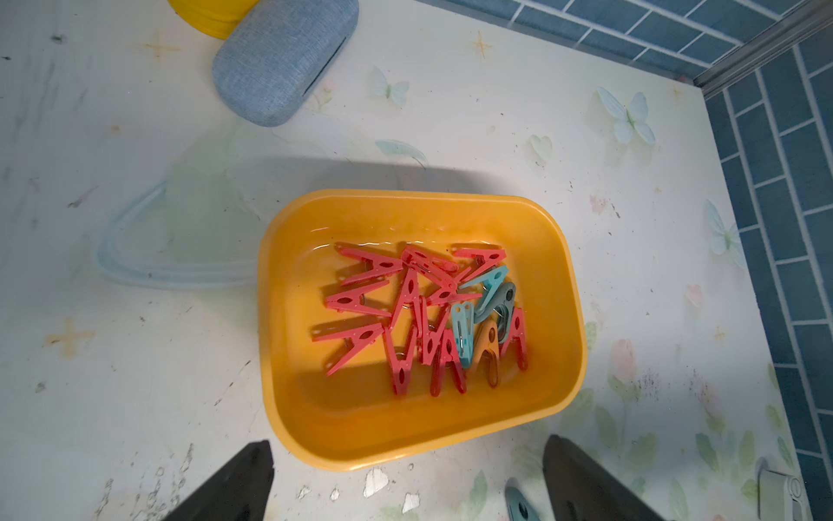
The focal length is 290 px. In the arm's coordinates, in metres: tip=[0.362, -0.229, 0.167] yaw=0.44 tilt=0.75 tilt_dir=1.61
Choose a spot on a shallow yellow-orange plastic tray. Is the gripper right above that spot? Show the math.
Shallow yellow-orange plastic tray: pixel (342, 422)
Going straight down, the gripper lands at: (342, 383)
Error right in the picture ≈ 0.001 m
Error up in the picture ≈ -0.025 m
Picture right, in the arm's axes = (cos(yaw), sin(yaw)) = (cos(0.44), sin(0.44)) = (0.905, 0.426)
Picture up, in the arm's axes = (-sin(yaw), cos(yaw)) = (-0.426, 0.905)
Move = error right × picture right + error up × picture up = 0.001 × (0.905, 0.426) + (-0.025) × (-0.426, 0.905) = (0.012, -0.022) m
Goal = tip + move = (0.362, -0.229) + (0.012, -0.022) = (0.374, -0.251) m
Length of the move = √(0.012² + (-0.022)²) = 0.025 m
Lined up (within 0.02 m)? 0.025 ≥ 0.02, so no
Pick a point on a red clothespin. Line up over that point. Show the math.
Red clothespin: pixel (348, 301)
Going straight down, the gripper lands at: (342, 383)
Error right in the picture ≈ 0.002 m
Error up in the picture ≈ 0.062 m
Picture right, in the arm's axes = (cos(yaw), sin(yaw)) = (cos(0.44), sin(0.44)) = (0.905, 0.426)
Picture up, in the arm's axes = (-sin(yaw), cos(yaw)) = (-0.426, 0.905)
Move = error right × picture right + error up × picture up = 0.002 × (0.905, 0.426) + 0.062 × (-0.426, 0.905) = (-0.025, 0.057) m
Goal = tip + move = (0.362, -0.229) + (-0.025, 0.057) = (0.337, -0.172) m
Length of the move = √((-0.025)² + 0.057²) = 0.062 m
Lined up before moving (within 0.02 m)? 0.062 ≥ 0.02, so no
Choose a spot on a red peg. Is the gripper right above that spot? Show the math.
Red peg: pixel (386, 266)
Going straight down, the gripper lands at: (342, 383)
Error right in the picture ≈ 0.034 m
Error up in the picture ≈ 0.092 m
Picture right, in the arm's axes = (cos(yaw), sin(yaw)) = (cos(0.44), sin(0.44)) = (0.905, 0.426)
Picture up, in the arm's axes = (-sin(yaw), cos(yaw)) = (-0.426, 0.905)
Move = error right × picture right + error up × picture up = 0.034 × (0.905, 0.426) + 0.092 × (-0.426, 0.905) = (-0.008, 0.098) m
Goal = tip + move = (0.362, -0.229) + (-0.008, 0.098) = (0.354, -0.131) m
Length of the move = √((-0.008)² + 0.098²) = 0.098 m
Lined up (within 0.02 m)? 0.098 ≥ 0.02, so no
